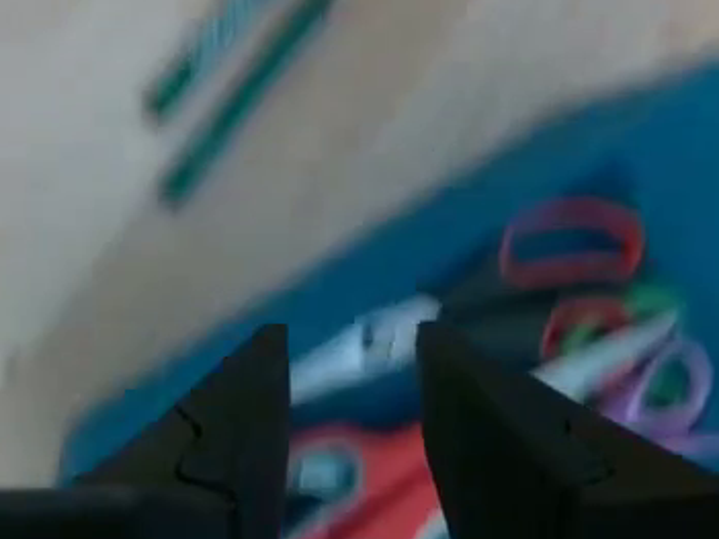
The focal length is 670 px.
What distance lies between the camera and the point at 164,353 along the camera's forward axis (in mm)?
194

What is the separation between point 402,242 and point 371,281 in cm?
1.7

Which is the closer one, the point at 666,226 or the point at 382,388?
the point at 382,388

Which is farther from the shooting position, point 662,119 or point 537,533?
point 662,119

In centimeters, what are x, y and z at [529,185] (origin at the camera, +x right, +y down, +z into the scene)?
(6.0, -3.0, 24.3)

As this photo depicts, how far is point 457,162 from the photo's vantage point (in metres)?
0.24

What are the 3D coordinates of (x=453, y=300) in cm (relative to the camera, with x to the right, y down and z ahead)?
(3.2, 1.0, 23.1)

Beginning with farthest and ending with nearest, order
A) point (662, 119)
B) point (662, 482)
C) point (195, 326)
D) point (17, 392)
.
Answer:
point (662, 119) → point (195, 326) → point (17, 392) → point (662, 482)

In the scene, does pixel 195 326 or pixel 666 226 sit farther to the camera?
pixel 666 226

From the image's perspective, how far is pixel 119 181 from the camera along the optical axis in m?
0.18

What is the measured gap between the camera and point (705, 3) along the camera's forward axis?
0.29 m

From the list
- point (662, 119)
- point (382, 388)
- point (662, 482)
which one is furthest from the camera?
point (662, 119)

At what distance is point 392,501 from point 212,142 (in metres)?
0.13

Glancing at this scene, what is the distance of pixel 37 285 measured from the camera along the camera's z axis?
0.572 feet

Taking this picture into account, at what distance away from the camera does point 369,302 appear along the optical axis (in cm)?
22.1

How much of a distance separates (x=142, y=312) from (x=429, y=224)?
0.329ft

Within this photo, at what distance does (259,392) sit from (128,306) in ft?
0.40

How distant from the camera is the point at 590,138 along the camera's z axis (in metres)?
0.25

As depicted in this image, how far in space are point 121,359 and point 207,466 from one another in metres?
0.14

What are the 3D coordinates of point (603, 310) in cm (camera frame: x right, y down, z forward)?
(8.9, 1.5, 25.4)

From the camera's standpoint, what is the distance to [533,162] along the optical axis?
24.5 centimetres

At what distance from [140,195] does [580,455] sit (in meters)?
0.15

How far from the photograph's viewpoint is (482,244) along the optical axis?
0.773 ft
